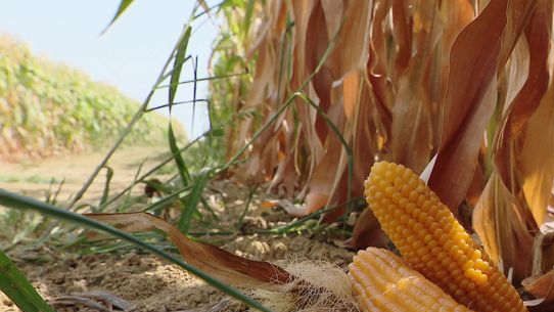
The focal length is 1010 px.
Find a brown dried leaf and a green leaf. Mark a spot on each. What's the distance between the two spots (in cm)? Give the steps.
Brown dried leaf: at (201, 253), depth ~ 72.5 cm
Green leaf: at (178, 65), depth ~ 97.0 cm
Offset in the image plane ~ 17.4 cm
Depth offset = 97.0 - 72.5 = 24.5 cm
Total distance = sqrt(offset in the image plane**2 + depth offset**2) = sqrt(17.4**2 + 24.5**2) = 30.1 cm
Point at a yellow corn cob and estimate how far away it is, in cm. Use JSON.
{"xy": [444, 250], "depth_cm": 69.8}
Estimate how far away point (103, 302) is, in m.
0.867
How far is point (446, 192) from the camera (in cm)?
83.7
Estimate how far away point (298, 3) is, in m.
1.254
